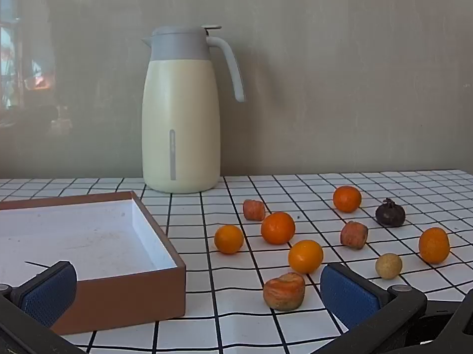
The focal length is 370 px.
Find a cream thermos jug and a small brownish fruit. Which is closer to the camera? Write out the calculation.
Cream thermos jug: at (181, 100), depth ≈ 58.7 cm
Small brownish fruit: at (284, 293), depth ≈ 29.1 cm
Depths: 29.1 < 58.7
Closer: small brownish fruit
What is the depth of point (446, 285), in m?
0.30
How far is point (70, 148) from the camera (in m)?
0.74
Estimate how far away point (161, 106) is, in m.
0.59
